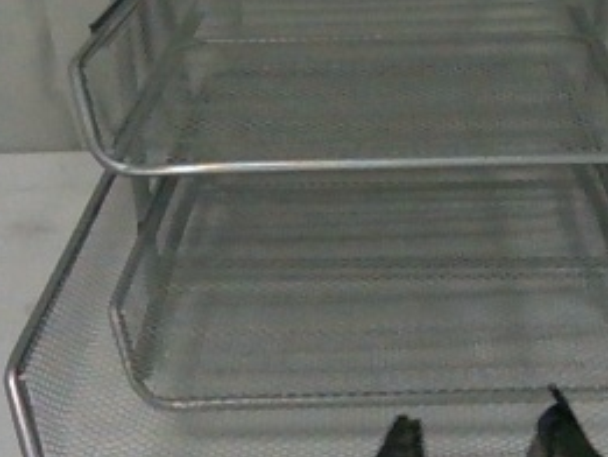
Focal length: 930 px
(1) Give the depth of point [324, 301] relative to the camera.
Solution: roughly 56.1 cm
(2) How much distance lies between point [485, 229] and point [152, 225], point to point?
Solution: roughly 23.4 cm
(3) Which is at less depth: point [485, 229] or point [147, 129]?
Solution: point [147, 129]
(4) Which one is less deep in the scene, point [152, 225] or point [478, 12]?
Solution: point [152, 225]
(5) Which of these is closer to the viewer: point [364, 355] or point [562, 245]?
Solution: point [364, 355]
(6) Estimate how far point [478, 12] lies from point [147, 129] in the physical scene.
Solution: roughly 28.9 cm
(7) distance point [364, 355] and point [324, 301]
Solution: roughly 5.4 cm
